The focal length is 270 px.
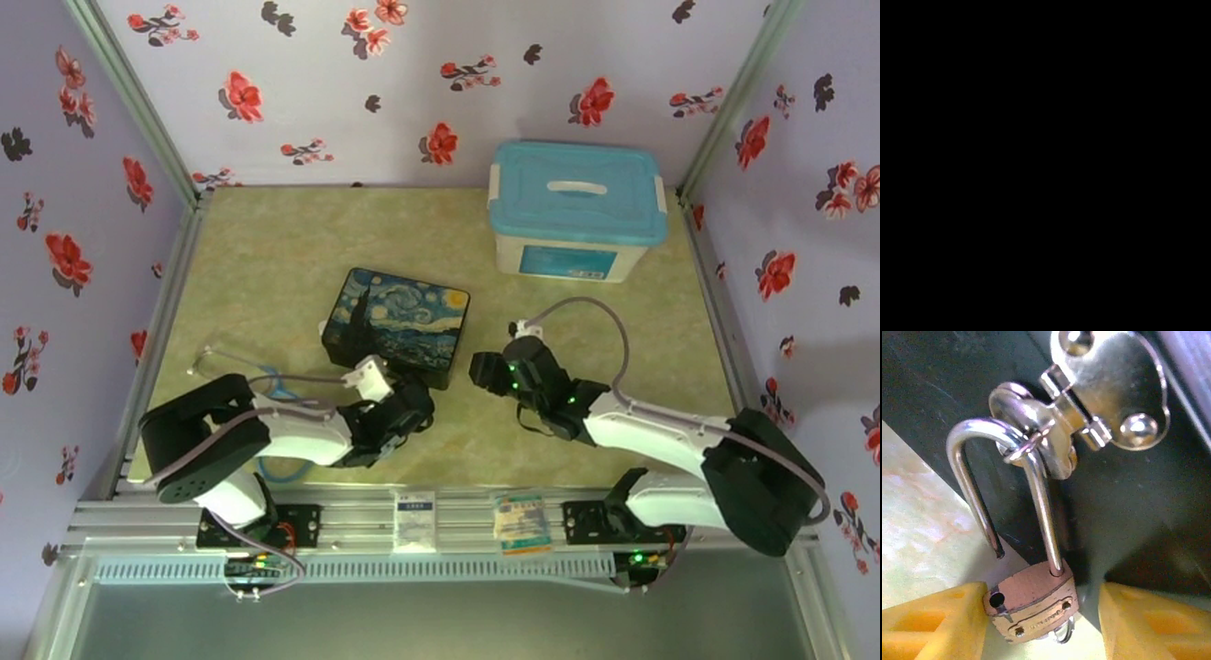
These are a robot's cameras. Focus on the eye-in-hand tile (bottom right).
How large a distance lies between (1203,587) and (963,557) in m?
0.077

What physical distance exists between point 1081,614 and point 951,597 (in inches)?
2.78

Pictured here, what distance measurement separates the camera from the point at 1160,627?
2.83 inches

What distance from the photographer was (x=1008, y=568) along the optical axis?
109 millimetres

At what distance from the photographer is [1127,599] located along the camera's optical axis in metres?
0.077

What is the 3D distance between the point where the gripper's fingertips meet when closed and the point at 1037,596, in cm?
1.3

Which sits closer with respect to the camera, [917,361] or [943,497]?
[917,361]

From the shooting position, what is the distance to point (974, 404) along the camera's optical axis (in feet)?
0.225

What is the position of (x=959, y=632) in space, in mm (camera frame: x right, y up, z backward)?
(-22, -34, -66)

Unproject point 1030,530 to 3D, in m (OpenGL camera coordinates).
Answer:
(-0.006, -0.012, -0.096)

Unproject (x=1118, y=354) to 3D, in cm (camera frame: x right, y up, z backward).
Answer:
(1.2, 2.3, -4.4)

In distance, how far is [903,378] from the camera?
0.245 ft

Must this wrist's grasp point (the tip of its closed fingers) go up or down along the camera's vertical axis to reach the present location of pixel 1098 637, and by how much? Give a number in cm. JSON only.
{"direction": "down", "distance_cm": 4.0}

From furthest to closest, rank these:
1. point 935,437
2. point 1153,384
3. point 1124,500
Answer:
point 935,437, point 1124,500, point 1153,384

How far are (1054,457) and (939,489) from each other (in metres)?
0.055

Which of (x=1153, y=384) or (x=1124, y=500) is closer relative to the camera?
(x=1153, y=384)

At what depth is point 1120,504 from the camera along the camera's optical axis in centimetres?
6.7

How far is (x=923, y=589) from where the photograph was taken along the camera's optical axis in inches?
3.48

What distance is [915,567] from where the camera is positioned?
3.47 inches

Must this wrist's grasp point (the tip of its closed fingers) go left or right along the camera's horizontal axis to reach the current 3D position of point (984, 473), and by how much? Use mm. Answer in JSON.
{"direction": "left", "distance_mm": 19}

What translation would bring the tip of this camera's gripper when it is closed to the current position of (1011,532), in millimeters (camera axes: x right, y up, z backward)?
(-13, 15, -9)

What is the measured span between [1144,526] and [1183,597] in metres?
0.029

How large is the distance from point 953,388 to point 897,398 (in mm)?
26

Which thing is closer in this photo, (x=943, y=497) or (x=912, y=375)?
(x=912, y=375)

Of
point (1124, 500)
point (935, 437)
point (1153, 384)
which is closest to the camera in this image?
point (1153, 384)

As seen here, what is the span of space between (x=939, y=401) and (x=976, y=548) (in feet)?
0.178

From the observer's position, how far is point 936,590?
9.1cm
